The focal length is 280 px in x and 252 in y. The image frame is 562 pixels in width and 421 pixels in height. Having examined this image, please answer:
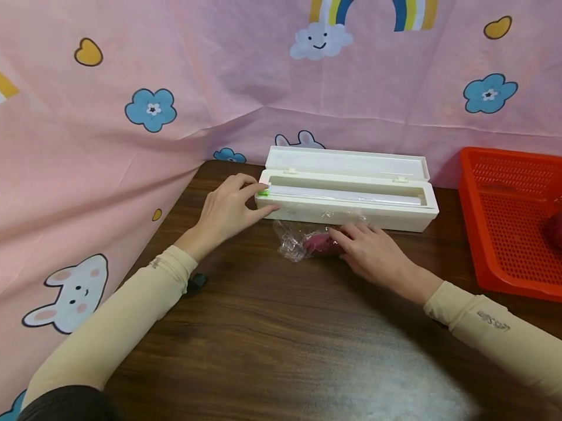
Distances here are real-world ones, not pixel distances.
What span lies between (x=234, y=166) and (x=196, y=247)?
34.7 centimetres

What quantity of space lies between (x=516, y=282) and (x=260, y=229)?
0.45 meters

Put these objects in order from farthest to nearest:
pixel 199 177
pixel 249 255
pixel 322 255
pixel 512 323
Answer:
pixel 199 177, pixel 249 255, pixel 322 255, pixel 512 323

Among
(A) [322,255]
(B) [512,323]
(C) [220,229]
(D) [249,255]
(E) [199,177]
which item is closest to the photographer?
(B) [512,323]

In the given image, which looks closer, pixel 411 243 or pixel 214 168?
pixel 411 243

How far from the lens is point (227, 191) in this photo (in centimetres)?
44.6

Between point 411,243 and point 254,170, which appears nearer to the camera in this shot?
point 411,243

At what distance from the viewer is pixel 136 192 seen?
0.52 meters

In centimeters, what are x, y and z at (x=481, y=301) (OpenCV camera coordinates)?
(25.1, 12.7, 33.5)

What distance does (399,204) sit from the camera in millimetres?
513

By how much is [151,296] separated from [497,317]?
0.43m

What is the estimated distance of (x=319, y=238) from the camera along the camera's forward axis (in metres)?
0.49

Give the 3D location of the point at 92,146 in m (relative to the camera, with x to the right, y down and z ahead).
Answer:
(-0.261, -0.100, 0.412)

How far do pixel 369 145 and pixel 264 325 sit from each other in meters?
0.46

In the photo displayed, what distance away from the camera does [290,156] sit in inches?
23.54

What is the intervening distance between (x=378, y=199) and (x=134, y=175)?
1.434 ft

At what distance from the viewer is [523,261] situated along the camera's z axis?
0.49 metres

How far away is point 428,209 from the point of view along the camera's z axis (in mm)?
496

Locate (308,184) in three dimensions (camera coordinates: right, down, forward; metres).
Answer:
(0.057, -0.060, 0.572)

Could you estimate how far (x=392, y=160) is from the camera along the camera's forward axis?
58.4cm

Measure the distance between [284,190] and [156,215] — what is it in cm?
26.4

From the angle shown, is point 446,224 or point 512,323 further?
point 446,224

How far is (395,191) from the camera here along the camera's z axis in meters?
0.55
